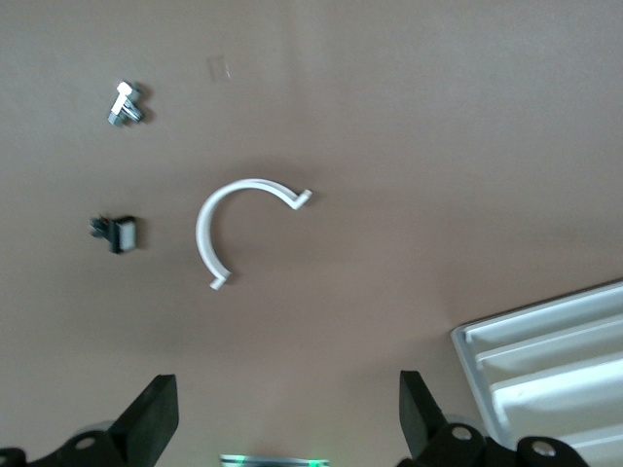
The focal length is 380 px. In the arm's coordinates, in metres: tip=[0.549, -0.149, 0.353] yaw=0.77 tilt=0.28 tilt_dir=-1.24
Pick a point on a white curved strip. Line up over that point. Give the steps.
White curved strip: at (295, 199)
Spot straight below the gripper: (338, 193)
Error right in the picture ≈ -0.054 m
Error up in the picture ≈ -0.004 m
Picture right, in the arm's axes = (cos(yaw), sin(yaw)) = (cos(0.77), sin(0.77)) = (0.718, 0.696)
Picture up, in the arm's axes = (-sin(yaw), cos(yaw)) = (-0.696, 0.718)
Move = error right × picture right + error up × picture up = -0.054 × (0.718, 0.696) + (-0.004) × (-0.696, 0.718) = (-0.036, -0.040) m
Target = tip + move = (0.549, -0.149) + (-0.036, -0.040) = (0.513, -0.189) m
Length of the move = √((-0.036)² + (-0.040)²) = 0.054 m
Lined up before moving (within 0.02 m)? 0.054 ≥ 0.02, so no
